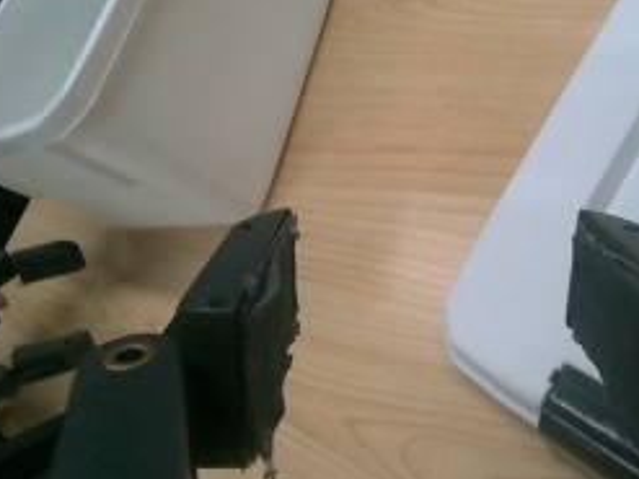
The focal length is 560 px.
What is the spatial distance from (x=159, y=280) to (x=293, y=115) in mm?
137

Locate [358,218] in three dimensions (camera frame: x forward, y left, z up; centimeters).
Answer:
(28.5, -2.0, 1.1)

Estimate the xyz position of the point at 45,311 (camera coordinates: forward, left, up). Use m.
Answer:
(0.453, 0.205, -0.054)

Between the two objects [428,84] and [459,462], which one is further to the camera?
[428,84]

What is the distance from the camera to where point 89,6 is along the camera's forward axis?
0.415 metres

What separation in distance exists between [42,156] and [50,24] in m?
0.173

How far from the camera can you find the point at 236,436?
0.249ft

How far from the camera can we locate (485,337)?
0.187m

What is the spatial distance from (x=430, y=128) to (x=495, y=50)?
0.165ft

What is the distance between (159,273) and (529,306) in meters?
0.261

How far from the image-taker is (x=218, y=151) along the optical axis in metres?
0.301

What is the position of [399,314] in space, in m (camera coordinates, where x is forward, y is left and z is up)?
(0.248, -0.036, -0.033)

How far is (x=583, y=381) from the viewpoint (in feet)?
0.523

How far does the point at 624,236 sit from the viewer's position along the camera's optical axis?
85 mm

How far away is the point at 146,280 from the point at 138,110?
151mm

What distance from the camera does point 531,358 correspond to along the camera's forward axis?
0.174 meters

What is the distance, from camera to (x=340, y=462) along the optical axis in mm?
240

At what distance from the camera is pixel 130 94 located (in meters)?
0.260

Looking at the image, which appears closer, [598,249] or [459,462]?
[598,249]

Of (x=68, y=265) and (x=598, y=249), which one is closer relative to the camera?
(x=598, y=249)

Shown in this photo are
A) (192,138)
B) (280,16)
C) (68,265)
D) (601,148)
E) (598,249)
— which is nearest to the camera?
(598,249)

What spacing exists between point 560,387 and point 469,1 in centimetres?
21.9

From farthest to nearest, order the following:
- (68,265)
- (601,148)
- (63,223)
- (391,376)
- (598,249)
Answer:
(63,223) > (68,265) > (391,376) > (601,148) > (598,249)
